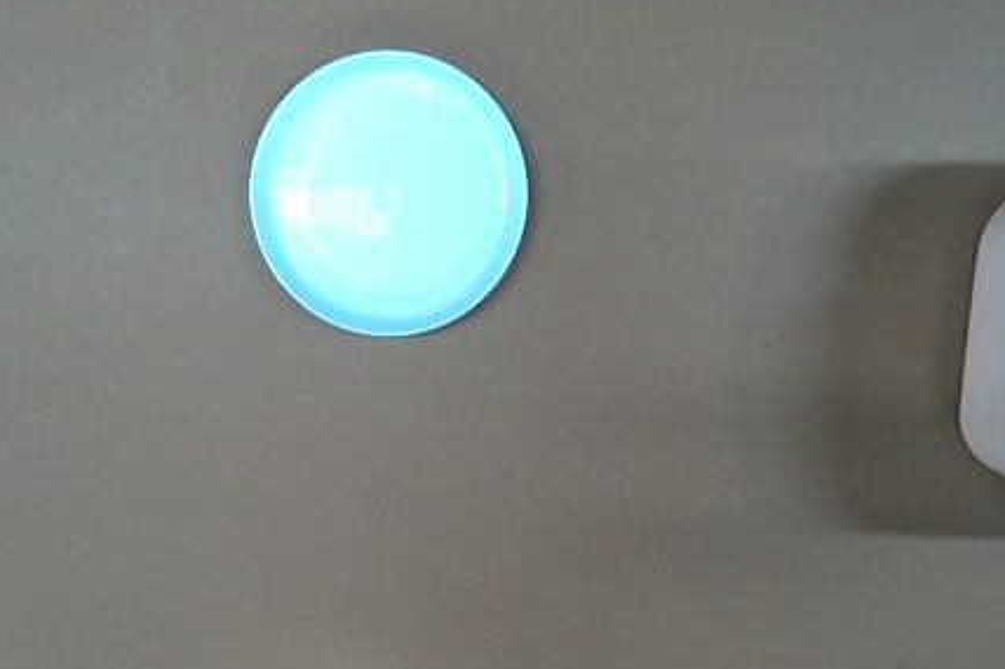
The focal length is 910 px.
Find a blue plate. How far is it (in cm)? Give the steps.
Location: (390, 181)
Edges: (388, 52), (388, 334)
Size in pixels = 334 − 52 = 282 px
Physical size ≈ 18.4 cm
Depth = focal length × physical size / size in pixels = 910 × 18.4 / 282 = 59.4 cm
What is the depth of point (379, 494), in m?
0.655
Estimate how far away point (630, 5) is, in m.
0.595
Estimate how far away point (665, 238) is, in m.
0.620
